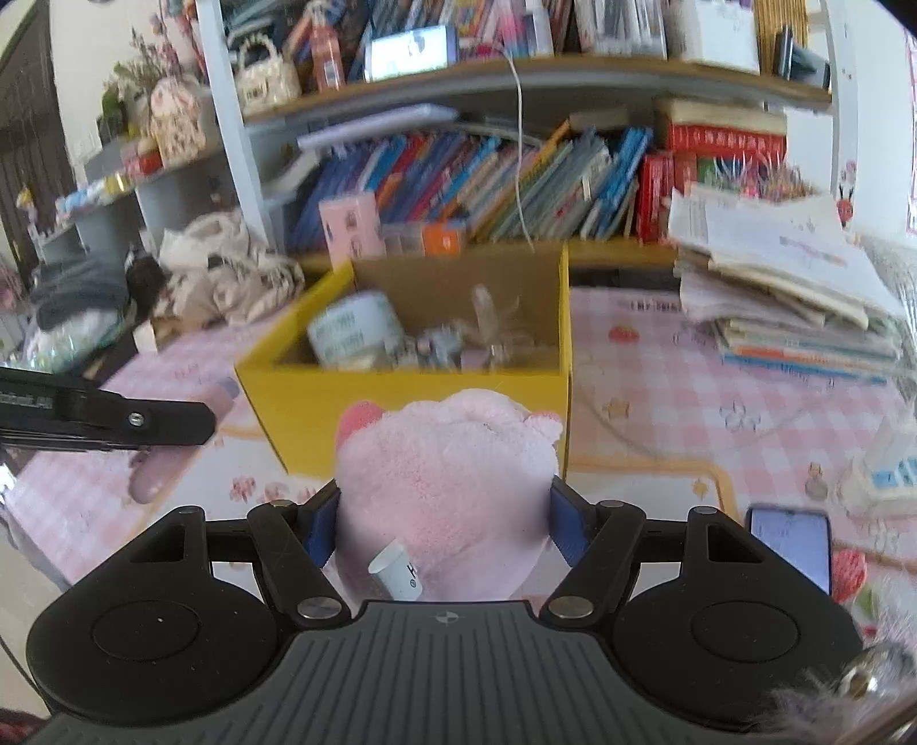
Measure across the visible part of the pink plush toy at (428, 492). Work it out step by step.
Real size ≈ 5.6 cm
Opposite edges: (340, 485), (547, 502)
Size in pixels = √((547 - 340)² + (502 - 485)²) = 208 px
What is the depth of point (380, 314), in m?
0.36
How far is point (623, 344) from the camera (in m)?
0.46
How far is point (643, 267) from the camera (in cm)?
56.0
